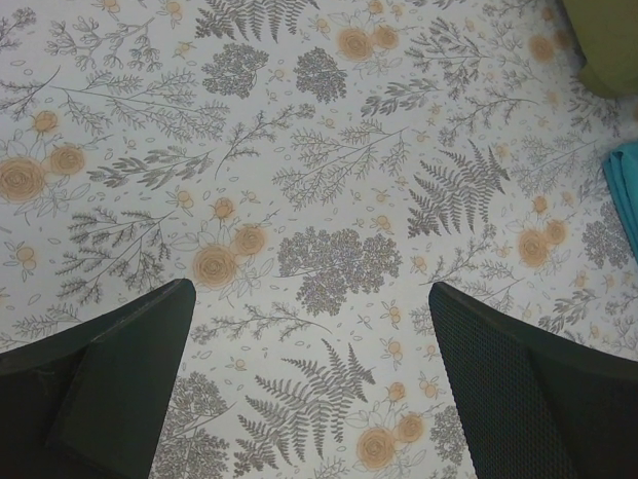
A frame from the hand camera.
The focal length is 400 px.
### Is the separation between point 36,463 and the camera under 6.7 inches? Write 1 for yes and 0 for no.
1

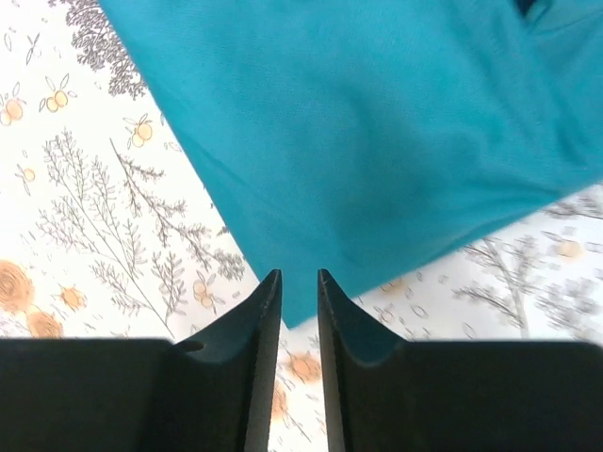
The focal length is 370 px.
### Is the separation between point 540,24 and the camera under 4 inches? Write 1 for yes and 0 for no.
0

